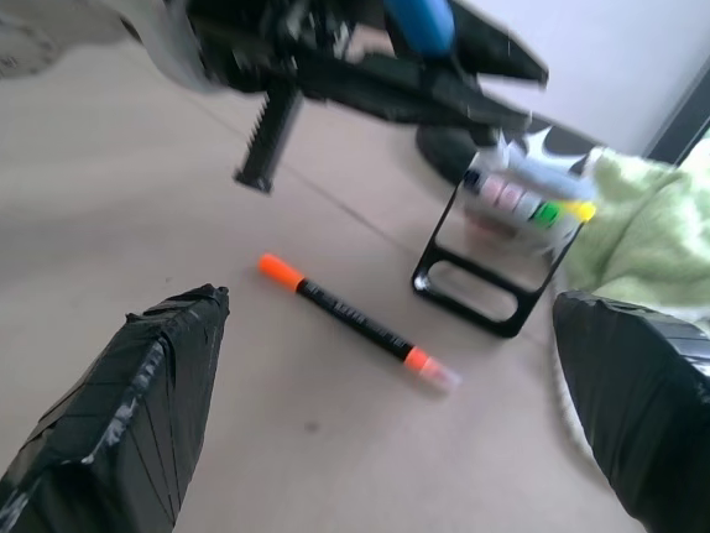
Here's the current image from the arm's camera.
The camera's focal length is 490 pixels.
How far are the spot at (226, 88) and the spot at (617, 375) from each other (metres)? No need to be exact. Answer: 0.18
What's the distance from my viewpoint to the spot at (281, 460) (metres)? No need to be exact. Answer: 0.22
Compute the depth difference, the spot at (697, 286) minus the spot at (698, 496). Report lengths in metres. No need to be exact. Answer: 0.28
